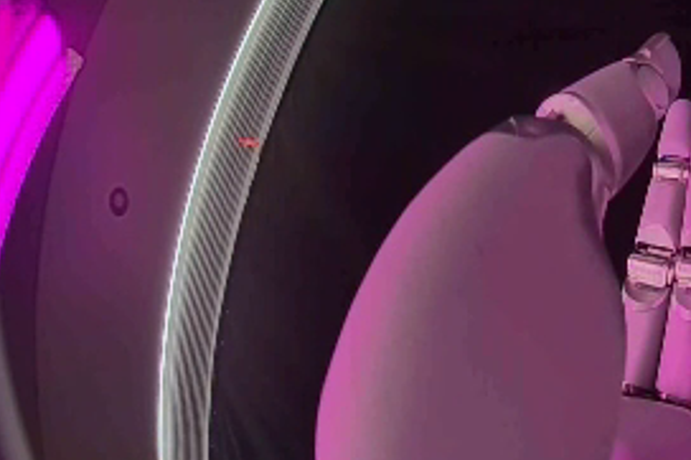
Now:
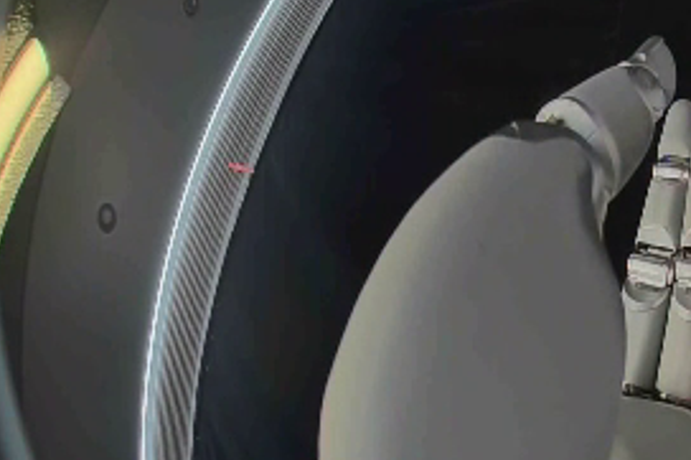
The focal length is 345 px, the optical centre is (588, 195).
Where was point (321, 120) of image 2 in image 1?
[330, 90]
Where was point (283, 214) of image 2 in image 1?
[294, 184]
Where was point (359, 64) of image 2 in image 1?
[366, 32]
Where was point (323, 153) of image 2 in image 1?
[334, 121]
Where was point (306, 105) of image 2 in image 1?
[314, 76]
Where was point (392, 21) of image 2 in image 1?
out of view
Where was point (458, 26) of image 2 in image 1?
out of view
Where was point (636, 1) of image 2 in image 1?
out of view
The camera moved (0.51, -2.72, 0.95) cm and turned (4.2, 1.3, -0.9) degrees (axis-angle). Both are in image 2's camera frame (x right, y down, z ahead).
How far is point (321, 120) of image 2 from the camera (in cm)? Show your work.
Match in image 1: (330, 90)
Lens distortion: too large to triangulate
Estimated depth ≈ 90.0 cm
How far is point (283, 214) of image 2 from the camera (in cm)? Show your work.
Match in image 1: (294, 184)
Lens distortion: too large to triangulate
Estimated depth ≈ 80.9 cm
